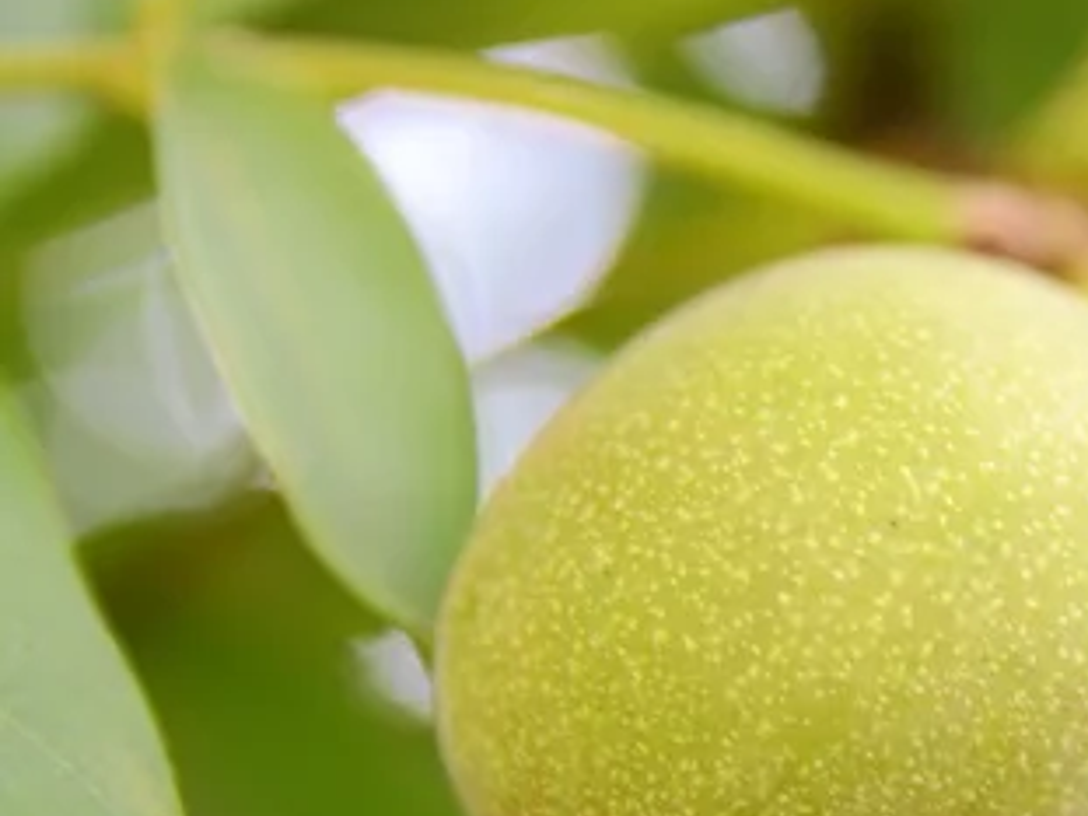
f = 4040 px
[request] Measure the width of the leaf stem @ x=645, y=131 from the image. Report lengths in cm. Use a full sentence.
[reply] The real-world width of the leaf stem @ x=645, y=131 is close to 0.3 cm.
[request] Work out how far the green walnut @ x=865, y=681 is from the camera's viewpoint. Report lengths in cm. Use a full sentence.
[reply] Measured from the camera, the green walnut @ x=865, y=681 is 19.3 cm away.
